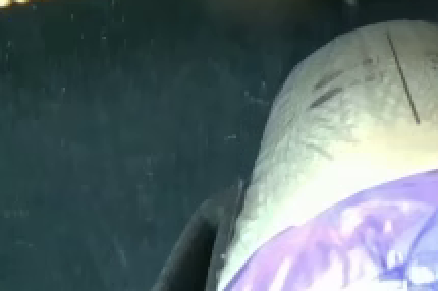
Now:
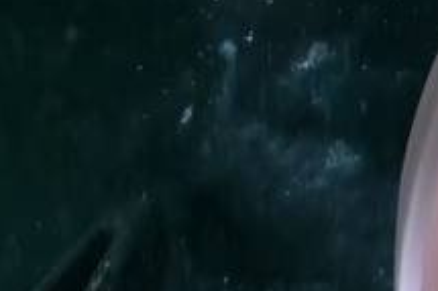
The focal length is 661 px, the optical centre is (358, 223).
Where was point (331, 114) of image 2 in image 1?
out of view
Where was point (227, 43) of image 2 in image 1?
out of view
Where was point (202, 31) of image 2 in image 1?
out of view
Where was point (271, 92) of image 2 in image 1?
out of view
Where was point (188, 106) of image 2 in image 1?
out of view
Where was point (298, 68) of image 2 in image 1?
out of view
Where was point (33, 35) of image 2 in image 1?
out of view
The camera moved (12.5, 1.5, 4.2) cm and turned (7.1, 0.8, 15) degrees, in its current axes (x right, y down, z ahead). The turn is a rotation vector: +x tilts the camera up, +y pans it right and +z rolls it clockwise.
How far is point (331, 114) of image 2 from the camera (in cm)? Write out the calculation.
Same point in image 1: out of view, so can't triangulate
Depth ≈ 14.4 cm
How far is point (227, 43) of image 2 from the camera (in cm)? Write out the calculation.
Same point in image 1: out of view, so can't triangulate
Depth ≈ 13.6 cm
